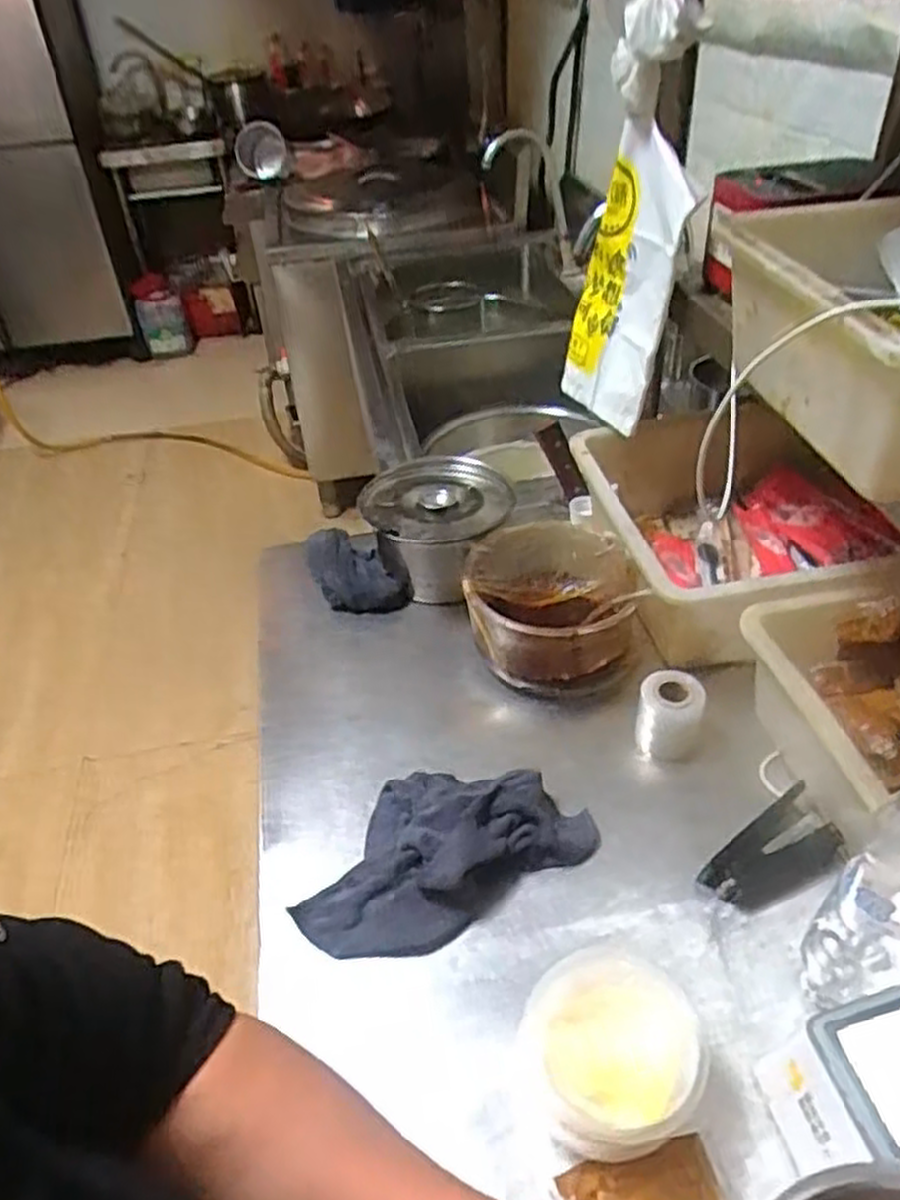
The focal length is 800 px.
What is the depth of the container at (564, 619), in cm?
81.2
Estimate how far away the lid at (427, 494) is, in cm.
90.1
